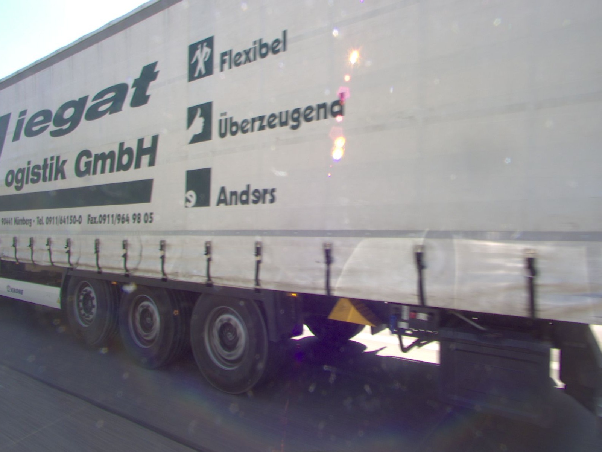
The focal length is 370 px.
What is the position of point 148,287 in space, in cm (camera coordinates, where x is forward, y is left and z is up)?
(467, 189, -74)

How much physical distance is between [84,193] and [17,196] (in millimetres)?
2117

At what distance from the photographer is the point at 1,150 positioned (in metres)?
6.50

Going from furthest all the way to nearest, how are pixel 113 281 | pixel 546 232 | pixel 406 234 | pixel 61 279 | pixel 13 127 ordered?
pixel 61 279
pixel 13 127
pixel 113 281
pixel 406 234
pixel 546 232

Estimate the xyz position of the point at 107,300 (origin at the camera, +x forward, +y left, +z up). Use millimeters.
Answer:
(4809, 2471, -914)

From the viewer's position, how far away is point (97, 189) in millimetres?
4771

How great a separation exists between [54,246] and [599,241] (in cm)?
610

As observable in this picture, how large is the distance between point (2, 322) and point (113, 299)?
3.46 m

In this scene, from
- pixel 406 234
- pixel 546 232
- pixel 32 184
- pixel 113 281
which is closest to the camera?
pixel 546 232

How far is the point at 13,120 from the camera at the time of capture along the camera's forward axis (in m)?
6.28

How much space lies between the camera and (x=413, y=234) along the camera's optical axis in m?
2.39

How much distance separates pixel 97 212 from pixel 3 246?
293cm

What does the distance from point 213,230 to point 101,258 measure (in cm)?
204

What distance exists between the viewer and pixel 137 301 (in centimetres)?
446

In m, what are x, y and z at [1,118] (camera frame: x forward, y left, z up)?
(6.59, 5.13, 1.77)

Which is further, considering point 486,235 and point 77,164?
point 77,164

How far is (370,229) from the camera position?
8.36 ft

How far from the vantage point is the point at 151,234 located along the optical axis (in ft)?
13.5

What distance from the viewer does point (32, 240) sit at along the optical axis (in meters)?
5.69

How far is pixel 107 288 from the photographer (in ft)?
15.8

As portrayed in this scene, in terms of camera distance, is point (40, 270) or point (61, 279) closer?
point (40, 270)

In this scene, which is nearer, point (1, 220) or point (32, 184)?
point (32, 184)

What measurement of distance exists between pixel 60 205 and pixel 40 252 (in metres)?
0.88
